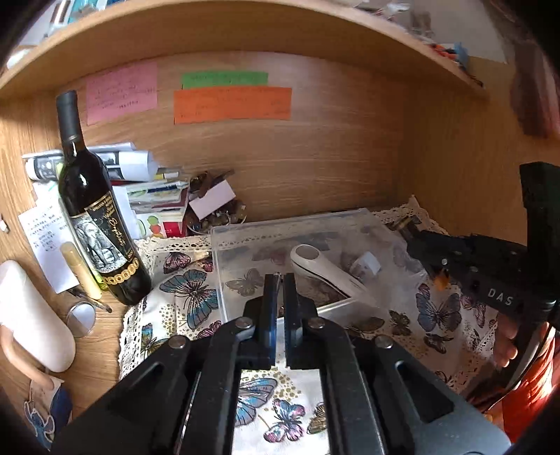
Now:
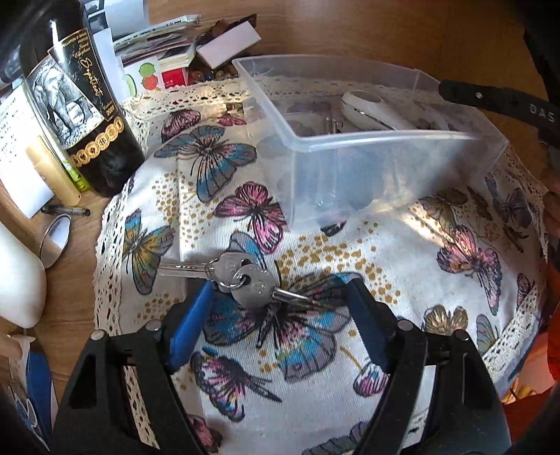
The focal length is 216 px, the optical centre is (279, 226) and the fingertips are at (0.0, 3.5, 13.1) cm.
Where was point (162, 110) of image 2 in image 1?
[164, 250]
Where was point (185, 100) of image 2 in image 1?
[180, 245]
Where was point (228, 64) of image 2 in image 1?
[211, 216]
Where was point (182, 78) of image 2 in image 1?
[178, 229]
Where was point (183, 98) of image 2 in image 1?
[179, 243]
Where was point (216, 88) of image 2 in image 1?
[202, 238]
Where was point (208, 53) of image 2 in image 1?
[196, 207]
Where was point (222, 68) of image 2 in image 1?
[207, 219]
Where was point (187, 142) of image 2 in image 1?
[181, 283]
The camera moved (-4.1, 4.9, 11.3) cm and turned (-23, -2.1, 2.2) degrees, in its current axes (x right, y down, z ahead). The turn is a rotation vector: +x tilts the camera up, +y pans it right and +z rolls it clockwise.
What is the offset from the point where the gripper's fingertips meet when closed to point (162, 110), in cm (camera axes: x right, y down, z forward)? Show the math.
Match in image 1: (164, 250)
Lens distortion: too large to triangulate
Estimated depth ≈ 18.6 cm
Right of the camera ≈ -12.9 cm
Down from the camera ≈ -12.7 cm
From the fingertips = (right, down, depth) − fingertips = (-12.9, -12.7, 18.6) − (0.0, 3.5, 13.1) = (-12.9, -16.2, 5.5) cm
Between the fingers? no
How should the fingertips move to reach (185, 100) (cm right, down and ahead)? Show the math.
Match in image 1: (180, 245)
Lens distortion: too large to triangulate
Estimated depth ≈ 19.0 cm
Right of the camera ≈ -10.4 cm
Down from the camera ≈ -13.7 cm
From the fingertips = (right, down, depth) − fingertips = (-10.4, -13.7, 19.0) − (0.0, 3.5, 13.1) = (-10.4, -17.2, 5.9) cm
Between the fingers? no
